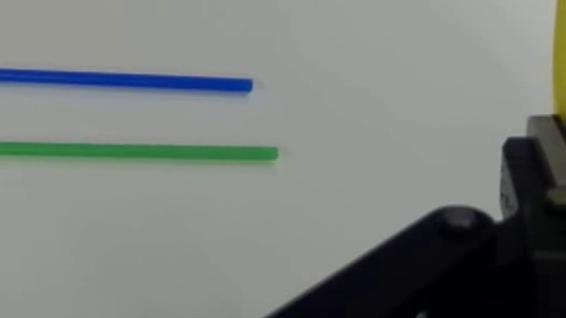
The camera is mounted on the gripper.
the depth at the surface at (x=168, y=64) in inches?
about 18.8 in
The surface at (x=73, y=205) is how far from the surface at (x=316, y=269) in inches?
about 5.9 in
What's the distance from my viewpoint to the blue straw located at (x=54, y=79) in inches?
about 19.1 in
